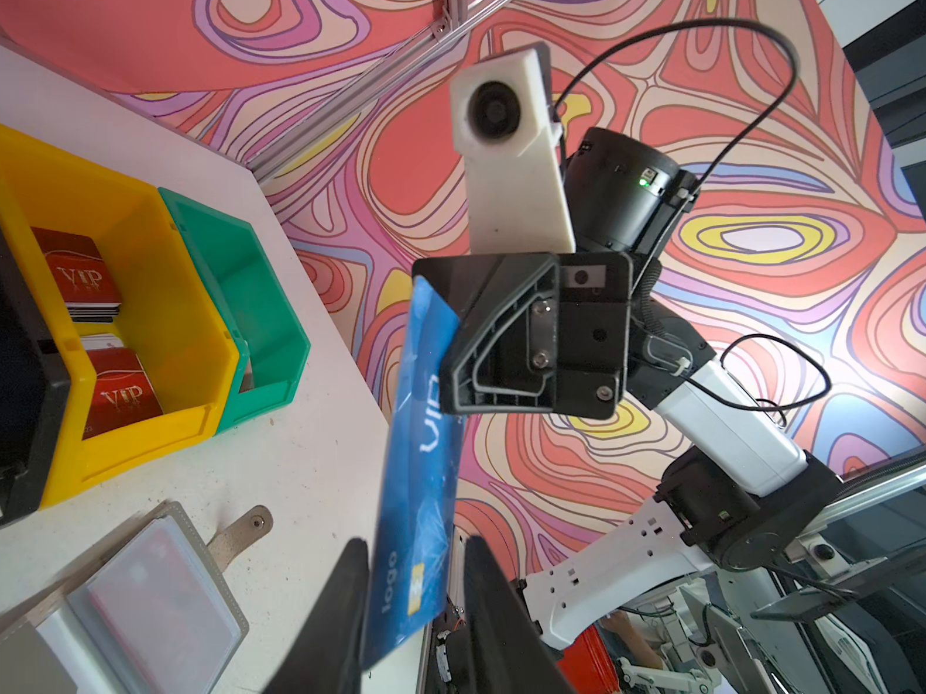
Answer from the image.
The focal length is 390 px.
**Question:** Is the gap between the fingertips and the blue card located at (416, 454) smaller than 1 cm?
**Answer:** No.

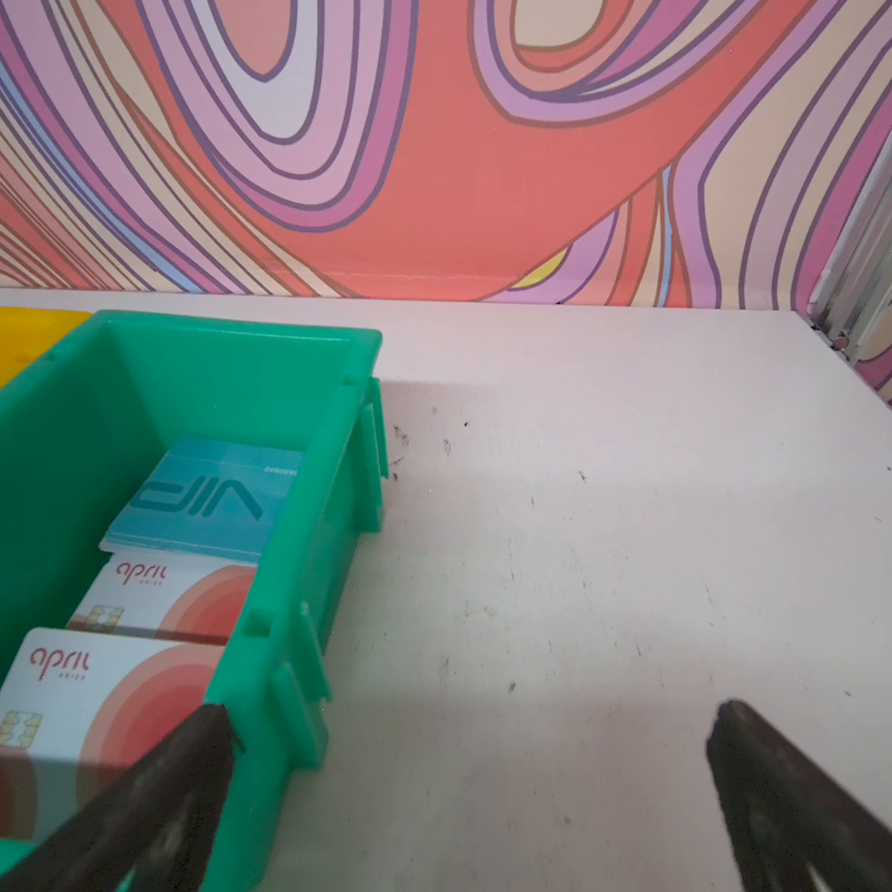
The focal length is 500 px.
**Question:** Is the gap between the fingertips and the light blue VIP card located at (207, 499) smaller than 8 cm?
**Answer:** No.

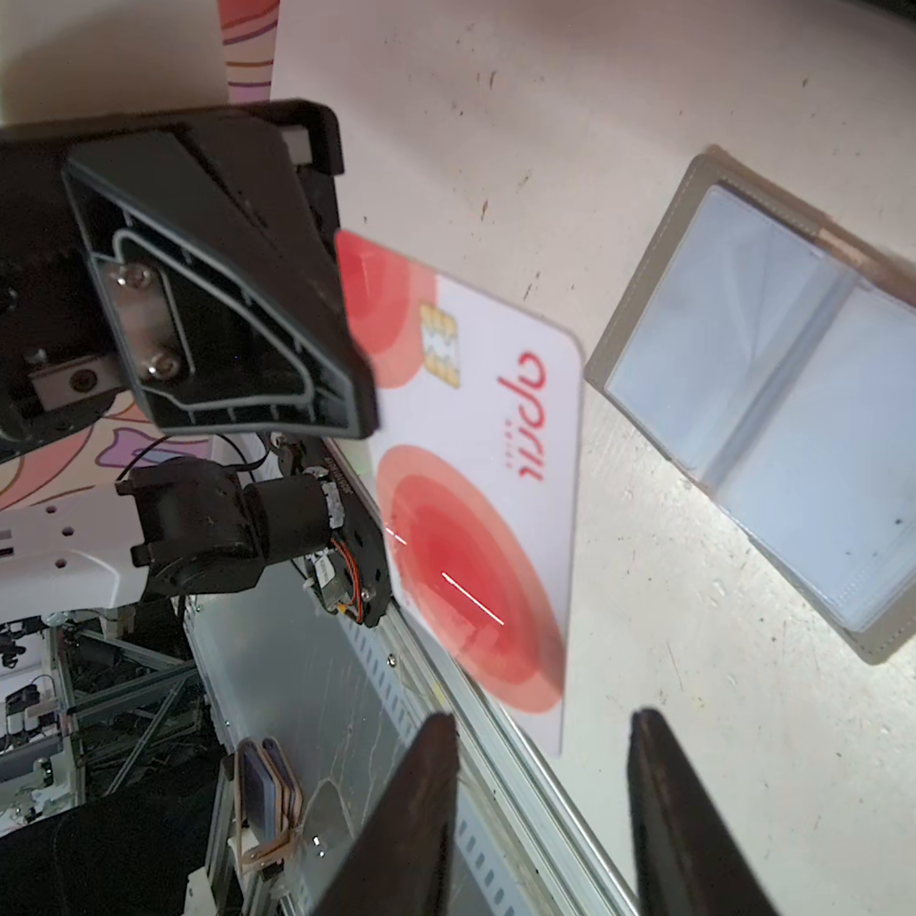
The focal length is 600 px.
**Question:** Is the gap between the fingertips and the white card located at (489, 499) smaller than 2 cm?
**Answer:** No.

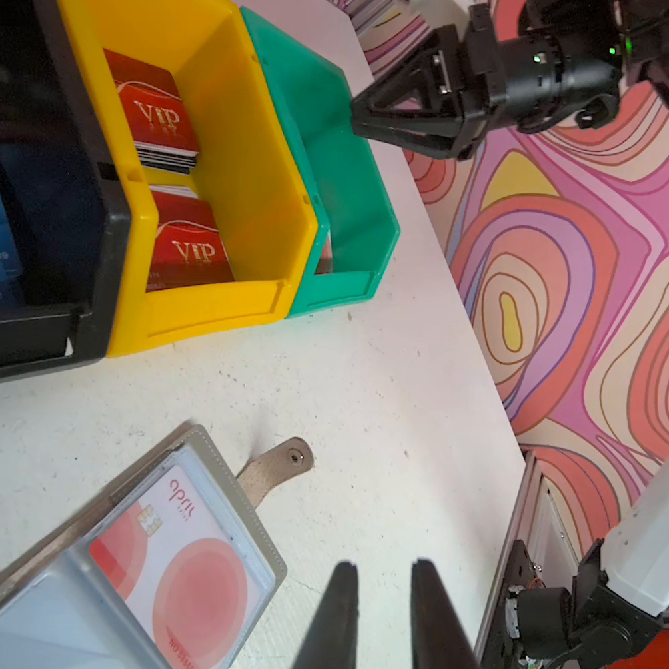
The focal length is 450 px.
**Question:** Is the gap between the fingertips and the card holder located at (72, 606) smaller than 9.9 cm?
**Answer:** No.

